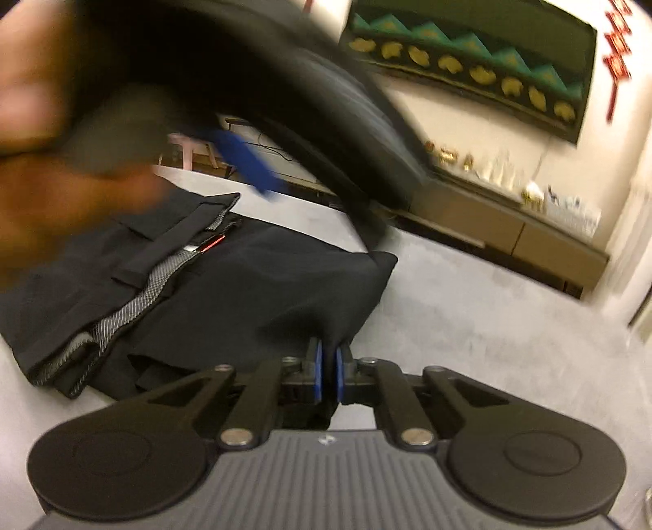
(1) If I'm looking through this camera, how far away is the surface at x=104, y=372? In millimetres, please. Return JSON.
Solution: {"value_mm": 174}
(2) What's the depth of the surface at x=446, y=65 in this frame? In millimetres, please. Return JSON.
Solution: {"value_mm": 1223}
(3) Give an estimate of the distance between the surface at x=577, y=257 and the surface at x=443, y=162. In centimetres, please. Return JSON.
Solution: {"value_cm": 92.2}
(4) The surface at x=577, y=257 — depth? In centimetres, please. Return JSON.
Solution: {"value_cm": 119.4}
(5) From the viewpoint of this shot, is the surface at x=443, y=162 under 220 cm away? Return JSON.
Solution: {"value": true}
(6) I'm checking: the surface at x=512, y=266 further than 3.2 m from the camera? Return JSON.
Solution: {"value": false}
